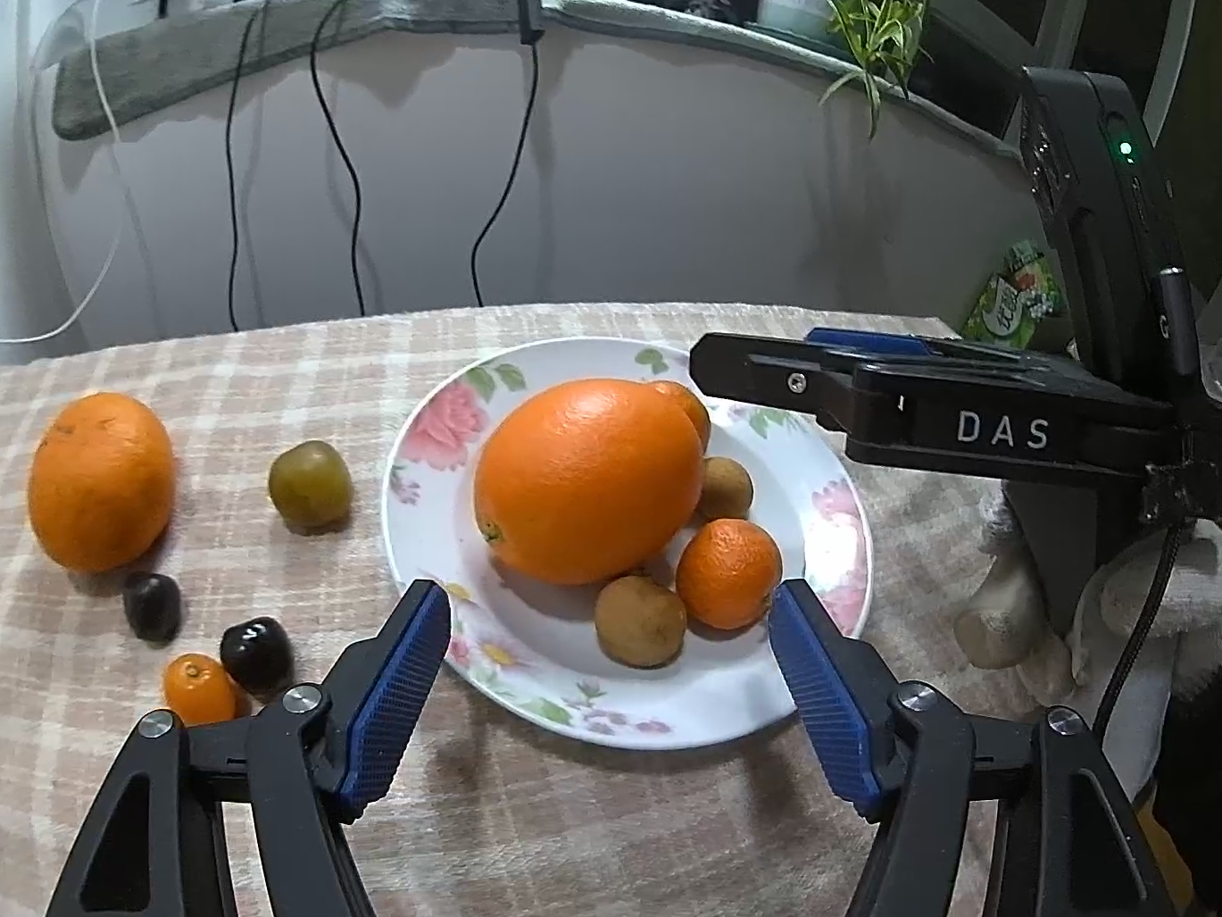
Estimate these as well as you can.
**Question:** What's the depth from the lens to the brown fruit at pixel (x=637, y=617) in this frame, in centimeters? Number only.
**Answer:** 15.7

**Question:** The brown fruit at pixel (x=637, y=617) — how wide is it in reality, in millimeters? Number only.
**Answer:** 28

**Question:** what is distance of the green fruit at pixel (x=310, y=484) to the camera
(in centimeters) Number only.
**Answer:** 17.6

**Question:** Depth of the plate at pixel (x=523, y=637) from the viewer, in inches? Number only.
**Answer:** 6.2

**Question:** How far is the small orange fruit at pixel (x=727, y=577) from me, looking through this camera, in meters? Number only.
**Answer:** 0.165

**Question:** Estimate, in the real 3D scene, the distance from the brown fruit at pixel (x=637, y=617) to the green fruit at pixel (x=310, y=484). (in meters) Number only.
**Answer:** 0.123

